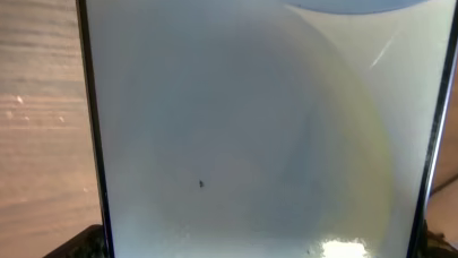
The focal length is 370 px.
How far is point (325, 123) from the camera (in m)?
0.08
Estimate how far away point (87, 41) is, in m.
0.07
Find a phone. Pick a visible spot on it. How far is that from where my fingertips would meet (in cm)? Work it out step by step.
Where the fingertips would meet: pixel (262, 246), depth ≈ 9.5 cm
Phone: pixel (270, 19), depth ≈ 7.2 cm
Ahead = object depth − fingertip depth = 7.2 − 9.5 = -2.3 cm
Right of the fingertips ≈ 0.2 cm
Down from the fingertips ≈ -5.2 cm
Straight-line distance = √(ahead² + right² + down²) = √((-2.3)² + 0.2² + (-5.2)²) = 5.7 cm
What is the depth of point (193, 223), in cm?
8.6
